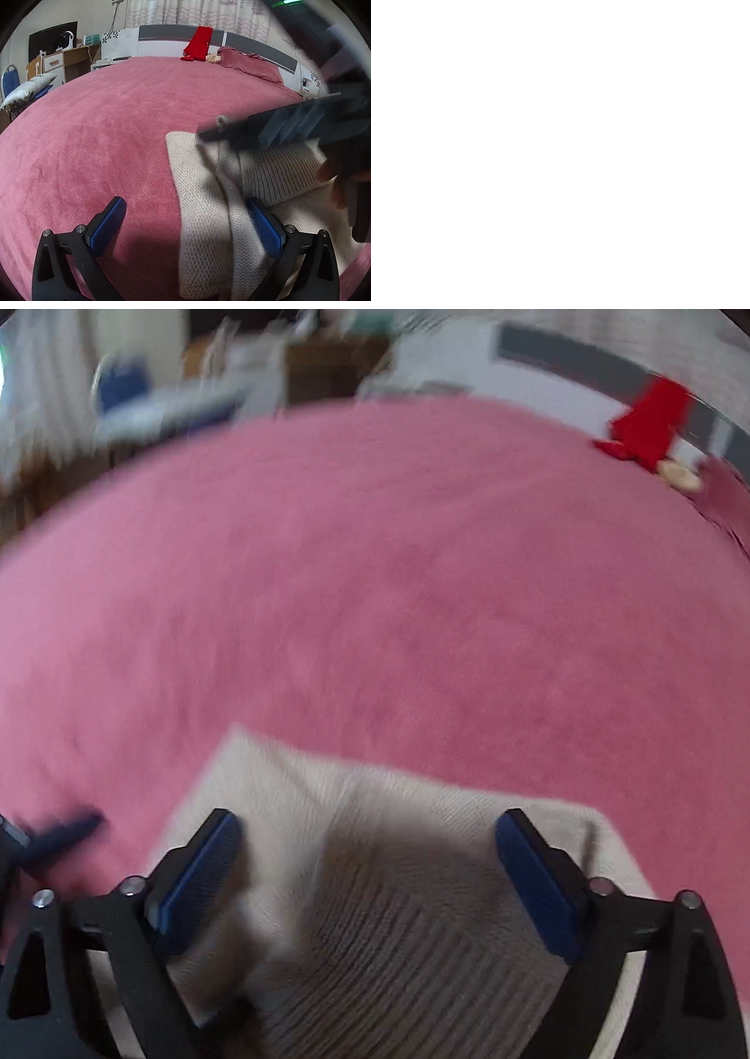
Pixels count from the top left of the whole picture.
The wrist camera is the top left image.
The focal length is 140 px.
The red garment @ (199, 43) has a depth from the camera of 108cm.
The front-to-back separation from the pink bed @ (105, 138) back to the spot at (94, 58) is 108cm.
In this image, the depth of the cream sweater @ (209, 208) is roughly 12cm.
